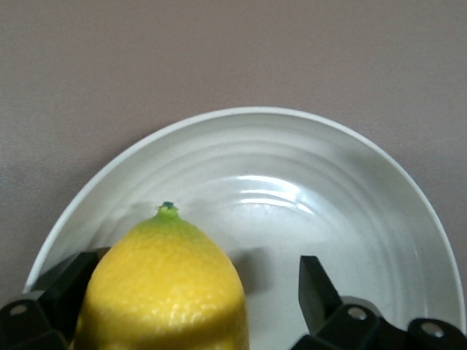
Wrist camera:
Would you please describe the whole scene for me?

A yellow fruit with a greenish tip is at a pale, glossy round plate with faint concentric rings. The plate rests on a plain grey-brown surface. Two dark gripper fingers with visible screws reach in from the bottom of the view.

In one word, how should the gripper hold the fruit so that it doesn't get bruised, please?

Gently

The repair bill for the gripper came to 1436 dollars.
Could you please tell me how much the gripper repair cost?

1436 dollars

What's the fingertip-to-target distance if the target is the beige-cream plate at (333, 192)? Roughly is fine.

8 centimetres

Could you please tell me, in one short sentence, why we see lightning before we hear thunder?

Light travels much faster than sound.

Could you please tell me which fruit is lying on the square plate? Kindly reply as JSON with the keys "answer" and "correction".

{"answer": "lemon", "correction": "The plate is round, not square."}

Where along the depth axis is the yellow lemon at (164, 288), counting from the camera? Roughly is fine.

11 centimetres

